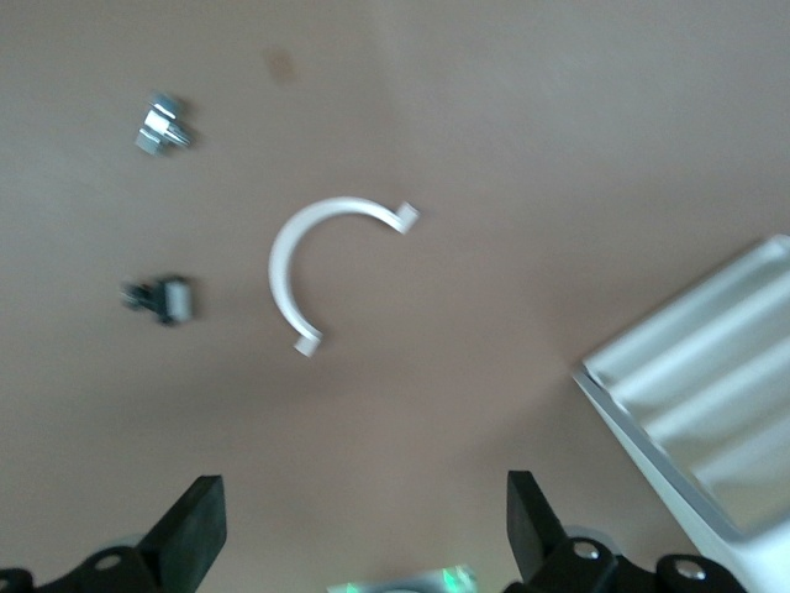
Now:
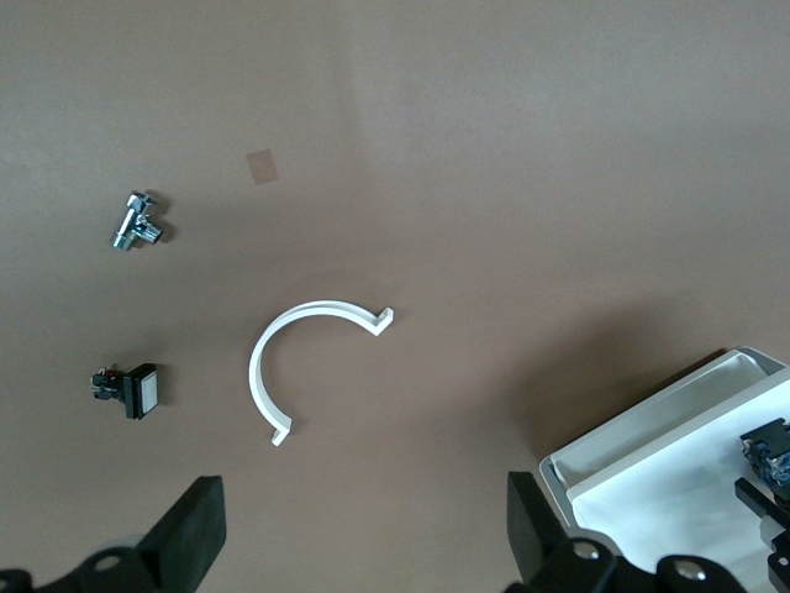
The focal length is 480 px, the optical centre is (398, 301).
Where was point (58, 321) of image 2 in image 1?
[91, 231]
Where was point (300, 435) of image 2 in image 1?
[328, 345]
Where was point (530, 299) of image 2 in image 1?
[554, 190]
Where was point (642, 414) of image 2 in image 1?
[679, 310]
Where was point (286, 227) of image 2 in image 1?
[307, 124]
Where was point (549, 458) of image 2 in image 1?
[583, 365]
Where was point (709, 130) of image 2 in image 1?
out of view
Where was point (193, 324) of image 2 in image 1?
[219, 229]
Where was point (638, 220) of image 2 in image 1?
[661, 101]
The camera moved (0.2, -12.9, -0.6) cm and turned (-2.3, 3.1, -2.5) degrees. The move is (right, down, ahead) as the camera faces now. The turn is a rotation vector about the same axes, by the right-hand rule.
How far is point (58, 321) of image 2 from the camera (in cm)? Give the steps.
In image 1: (91, 231)
Lens distortion: small
Corrected for the turn = (91, 231) rotated by (2.3, -3.1, 2.5) degrees = (55, 194)
Shift in y = 194 - 321 = -127 px
Pixels from centre = 194 - 301 = -107 px
Depth = (focal length × move down - pixels from centre × move ahead) / shift = (480 × (-12.9) - (-107) × (-0.6)) / (-127) = (-6192 - 64.2) / (-127) = -6256.2 / (-127) = 49.3 cm
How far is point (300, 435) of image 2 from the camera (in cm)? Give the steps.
In image 1: (328, 345)
Lens distortion: small
Corrected for the turn = (328, 345) rotated by (2.3, -3.1, 2.5) degrees = (300, 322)
Shift in y = 322 - 435 = -113 px
Pixels from centre = 322 - 301 = 21 px
Depth = (focal length × move down - pixels from centre × move ahead) / shift = (480 × (-12.9) - 21 × (-0.6)) / (-113) = (-6192 - (-12.6)) / (-113) = -6179.4 / (-113) = 54.7 cm
